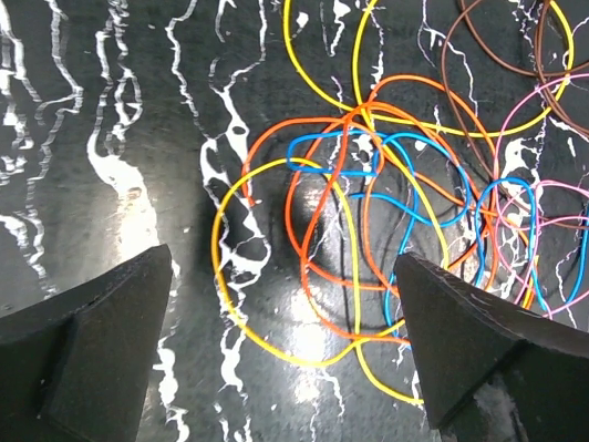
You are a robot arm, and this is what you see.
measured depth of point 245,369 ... 23 centimeters
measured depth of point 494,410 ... 8 centimeters
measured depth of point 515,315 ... 9 centimeters
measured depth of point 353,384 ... 24 centimeters
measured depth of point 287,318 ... 23 centimeters
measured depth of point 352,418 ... 24 centimeters
